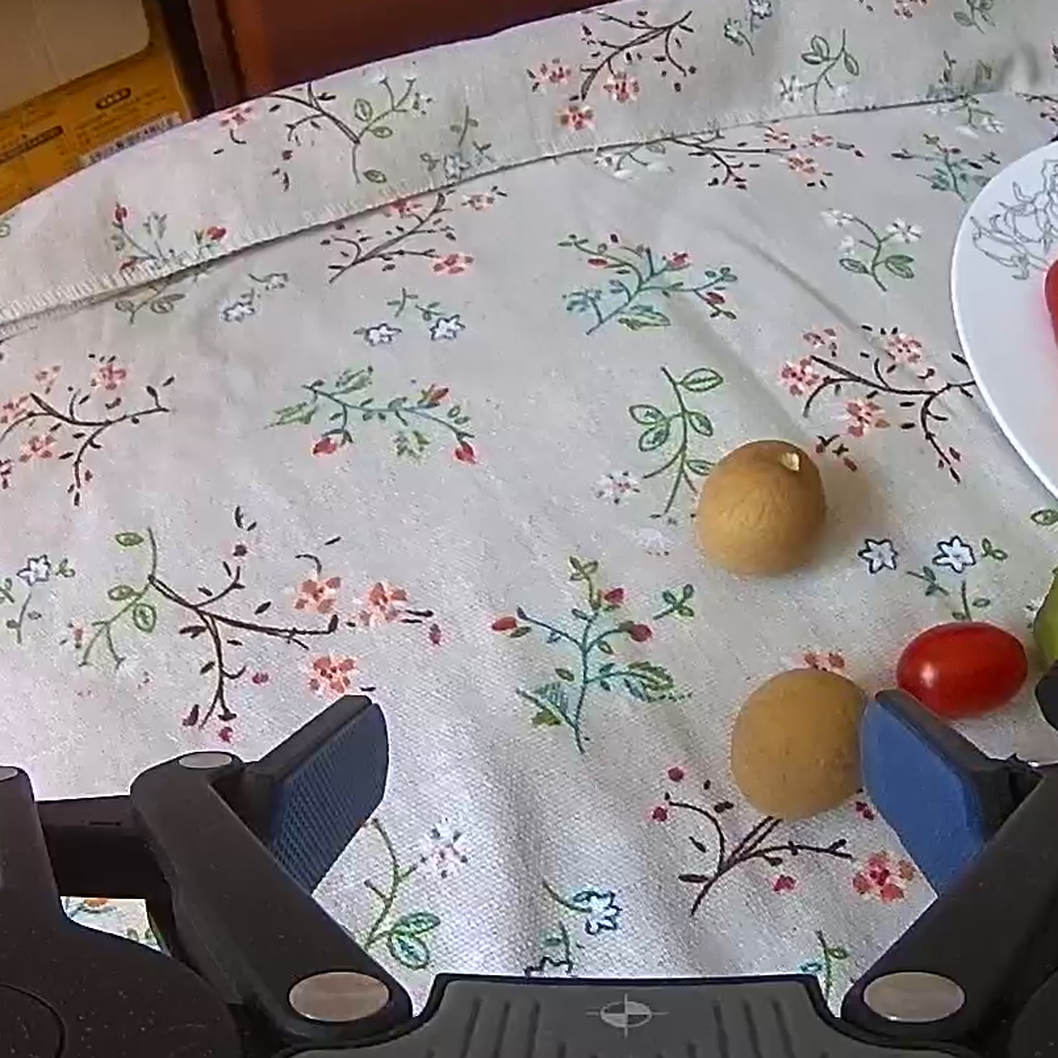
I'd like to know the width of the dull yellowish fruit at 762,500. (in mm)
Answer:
26 mm.
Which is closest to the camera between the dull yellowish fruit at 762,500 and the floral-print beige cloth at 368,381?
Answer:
The dull yellowish fruit.
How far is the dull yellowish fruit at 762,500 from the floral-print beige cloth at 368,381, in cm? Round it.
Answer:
11 cm.
